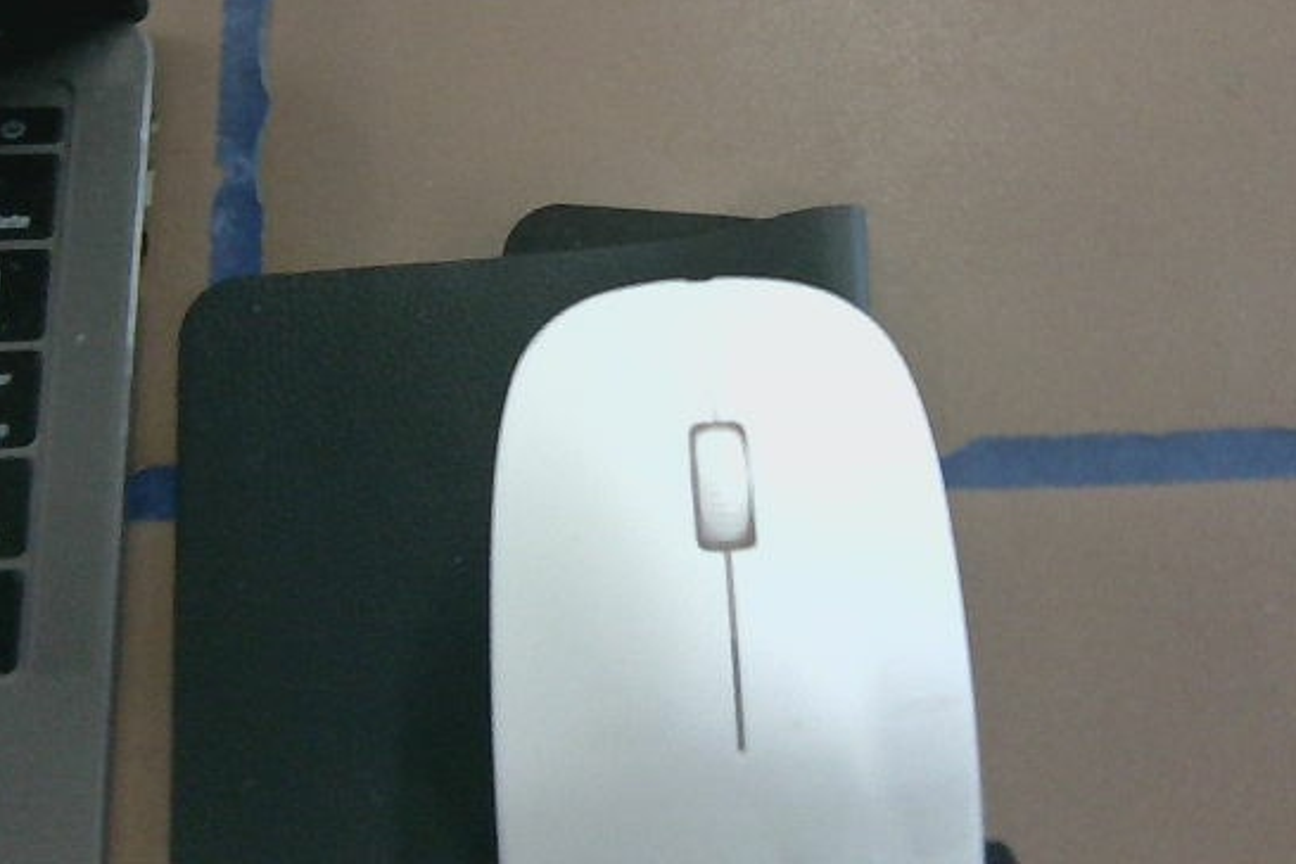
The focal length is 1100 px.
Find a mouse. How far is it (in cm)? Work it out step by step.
Position in the image: (732, 661)
Endpoints: (492, 570), (955, 570)
Span in the image = 955 - 492 = 463 px
Physical span ≈ 6.0 cm
Depth = focal length · physical span / span in the image = 1100 · 6.0 / 463 = 14.3 cm
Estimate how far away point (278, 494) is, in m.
0.197
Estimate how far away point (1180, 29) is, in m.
0.233
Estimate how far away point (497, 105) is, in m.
0.220
